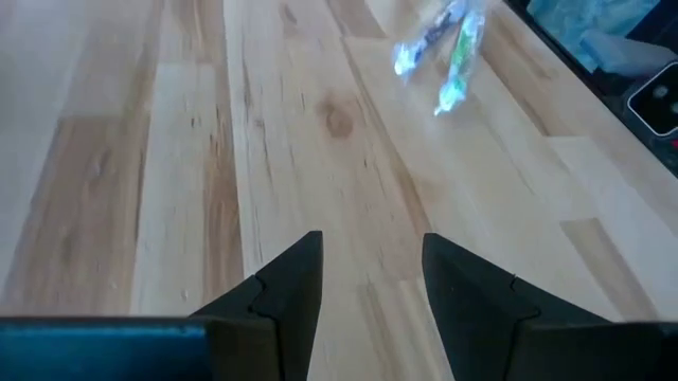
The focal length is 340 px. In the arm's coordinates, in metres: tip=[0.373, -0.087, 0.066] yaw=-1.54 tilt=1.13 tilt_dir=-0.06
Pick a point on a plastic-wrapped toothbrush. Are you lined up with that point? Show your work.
Plastic-wrapped toothbrush: at (408, 51)
Going straight down, the gripper lands at: (342, 321)
Gap right in the picture ≈ 0.041 m
Gap up in the picture ≈ 0.189 m
Picture right, in the arm's axes = (cos(yaw), sin(yaw)) = (cos(-1.54), sin(-1.54)) = (0.031, -1.000)
Picture up, in the arm's axes = (-sin(yaw), cos(yaw)) = (1.000, 0.031)
Move = gap right * picture right + gap up * picture up = 0.041 * (0.031, -1.000) + 0.189 * (1.000, 0.031) = (0.190, -0.035) m
Target = tip + move = (0.373, -0.087) + (0.190, -0.035) = (0.563, -0.122) m
Distance to move = sqrt(0.190^2 + (-0.035)^2) = 0.193 m
Lined up (within 0.02 m)? 0.193 >= 0.02, so no
